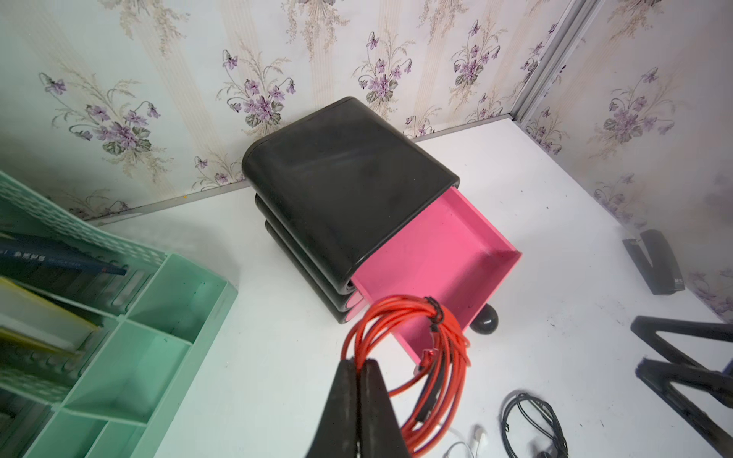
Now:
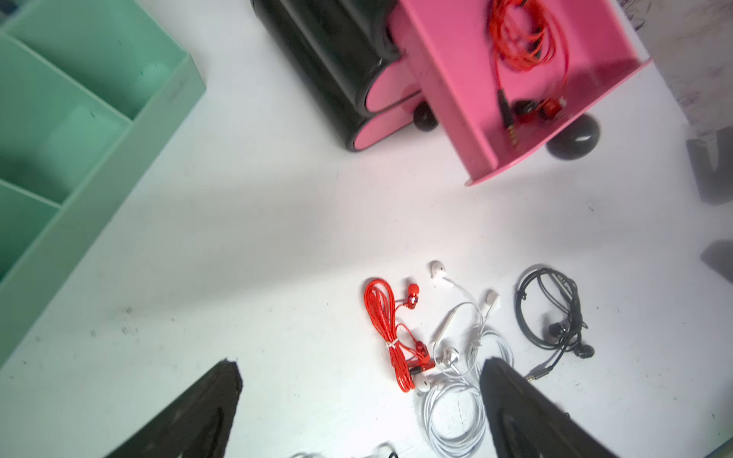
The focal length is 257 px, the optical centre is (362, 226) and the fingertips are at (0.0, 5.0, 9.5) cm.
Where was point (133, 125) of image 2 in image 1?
[193, 346]
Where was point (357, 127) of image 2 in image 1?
[342, 313]
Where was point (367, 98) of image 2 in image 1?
[344, 305]
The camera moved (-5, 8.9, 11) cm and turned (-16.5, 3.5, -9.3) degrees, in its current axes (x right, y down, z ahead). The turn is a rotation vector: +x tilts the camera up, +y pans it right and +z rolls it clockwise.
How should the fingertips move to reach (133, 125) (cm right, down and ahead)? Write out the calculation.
Match in image 1: (193, 346)
Lens distortion: small, but non-square pixels can throw off triangulation
Depth ≈ 21.5 cm
Right of the camera ≈ -19.2 cm
Down from the camera ≈ -7.9 cm
Offset = (right, down, depth) - fingertips = (-19.2, -7.9, 21.5) - (0.0, 5.0, 9.5) = (-19.2, -12.9, 12.0) cm
Between the fingers? no
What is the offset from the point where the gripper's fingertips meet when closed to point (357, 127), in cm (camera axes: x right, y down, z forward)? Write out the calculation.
Match in image 1: (342, 313)
Lens distortion: small, but non-square pixels can throw off triangulation
Depth ≈ 24.4 cm
Right of the camera ≈ -0.5 cm
Down from the camera ≈ -8.8 cm
Offset = (right, down, depth) - fingertips = (-0.5, -8.8, 24.4) - (0.0, 5.0, 9.5) = (-0.5, -13.8, 14.9) cm
Between the fingers? no
